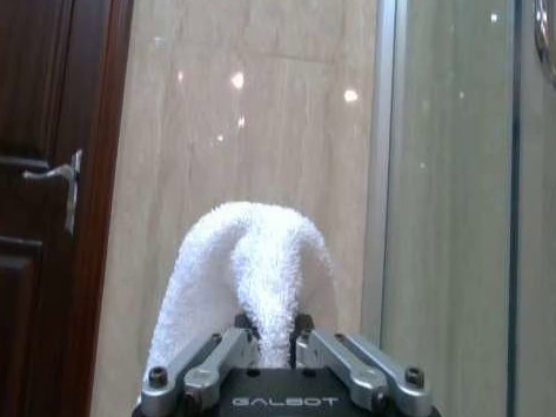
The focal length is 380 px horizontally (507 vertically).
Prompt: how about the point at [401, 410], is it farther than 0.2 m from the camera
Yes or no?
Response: No.

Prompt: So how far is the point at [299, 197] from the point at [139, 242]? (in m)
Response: 0.321 m.

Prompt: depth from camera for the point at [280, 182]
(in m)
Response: 0.752 m.

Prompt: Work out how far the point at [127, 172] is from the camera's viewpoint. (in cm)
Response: 73.8 cm.

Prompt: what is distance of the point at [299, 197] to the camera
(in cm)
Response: 75.2 cm.

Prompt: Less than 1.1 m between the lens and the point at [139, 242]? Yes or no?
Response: Yes.

